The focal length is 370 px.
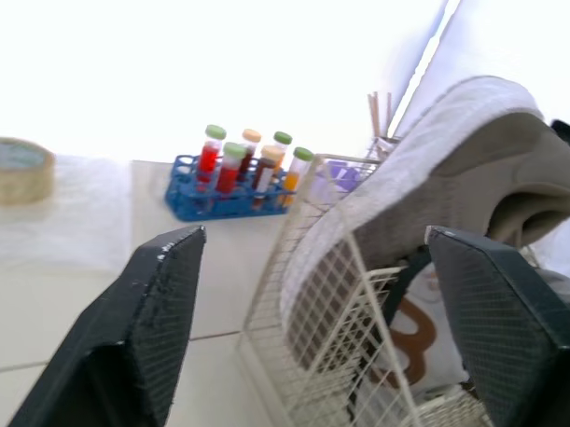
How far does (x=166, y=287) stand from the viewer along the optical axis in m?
0.073

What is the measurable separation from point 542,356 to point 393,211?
0.216 meters

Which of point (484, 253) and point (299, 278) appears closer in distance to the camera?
point (484, 253)

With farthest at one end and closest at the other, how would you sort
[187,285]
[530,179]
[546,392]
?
[530,179] > [187,285] > [546,392]

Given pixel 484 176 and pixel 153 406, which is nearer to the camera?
pixel 153 406

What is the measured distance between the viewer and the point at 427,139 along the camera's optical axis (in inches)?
10.70

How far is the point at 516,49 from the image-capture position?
2.913 ft

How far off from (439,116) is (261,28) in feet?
1.961

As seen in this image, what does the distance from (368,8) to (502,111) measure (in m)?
0.746

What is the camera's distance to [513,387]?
0.067m

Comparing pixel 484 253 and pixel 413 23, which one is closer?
pixel 484 253

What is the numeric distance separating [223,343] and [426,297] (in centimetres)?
25.0

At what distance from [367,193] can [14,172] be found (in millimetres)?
466

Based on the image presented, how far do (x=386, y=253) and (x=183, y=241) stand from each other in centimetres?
20.7

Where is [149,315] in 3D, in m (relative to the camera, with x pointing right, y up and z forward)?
(-0.024, -0.018, 0.065)

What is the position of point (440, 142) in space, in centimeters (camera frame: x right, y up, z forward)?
(11.2, 5.2, 26.4)

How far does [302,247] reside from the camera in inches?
11.98

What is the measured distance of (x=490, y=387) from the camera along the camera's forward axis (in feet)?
0.245

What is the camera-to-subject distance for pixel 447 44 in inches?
40.94

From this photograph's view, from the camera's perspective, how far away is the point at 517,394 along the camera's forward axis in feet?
0.217

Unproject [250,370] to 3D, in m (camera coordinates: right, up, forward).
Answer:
(-0.036, -0.165, 0.389)

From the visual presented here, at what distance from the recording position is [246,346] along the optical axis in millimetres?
412

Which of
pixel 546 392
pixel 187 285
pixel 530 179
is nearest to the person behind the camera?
pixel 546 392
